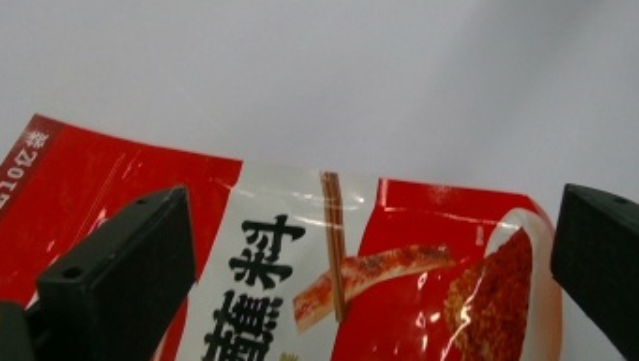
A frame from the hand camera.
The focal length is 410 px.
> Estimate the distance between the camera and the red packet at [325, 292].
About 12.8cm.
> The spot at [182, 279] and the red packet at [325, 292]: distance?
About 5.2cm.
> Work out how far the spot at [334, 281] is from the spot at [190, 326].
About 5.3cm.
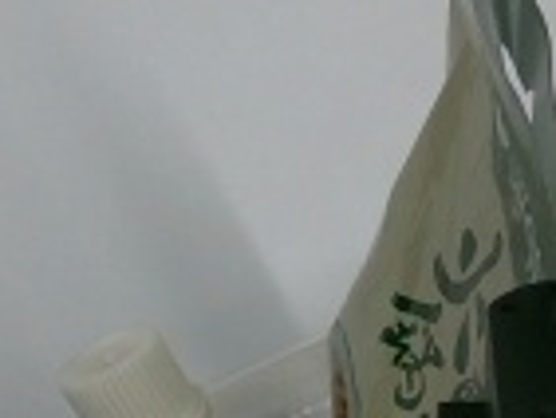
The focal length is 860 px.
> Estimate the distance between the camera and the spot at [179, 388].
About 14.3cm.
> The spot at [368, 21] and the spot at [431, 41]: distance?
About 2.7cm.
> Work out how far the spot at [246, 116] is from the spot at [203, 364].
About 9.6cm.
